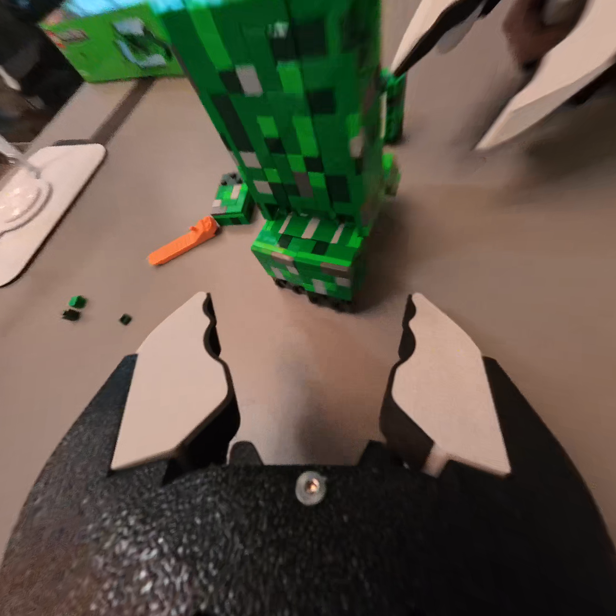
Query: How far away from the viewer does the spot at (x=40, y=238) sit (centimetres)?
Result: The camera is 30.6cm from the spot at (x=40, y=238).
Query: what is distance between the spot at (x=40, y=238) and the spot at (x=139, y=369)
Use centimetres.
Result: roughly 36.3cm
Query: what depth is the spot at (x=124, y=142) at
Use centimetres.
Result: It's about 35.5cm away.
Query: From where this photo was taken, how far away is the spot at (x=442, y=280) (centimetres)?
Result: It's roughly 17.4cm from the lens.
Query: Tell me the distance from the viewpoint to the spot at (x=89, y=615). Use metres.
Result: The camera is 0.036m from the spot at (x=89, y=615).
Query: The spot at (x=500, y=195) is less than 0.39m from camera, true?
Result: Yes.
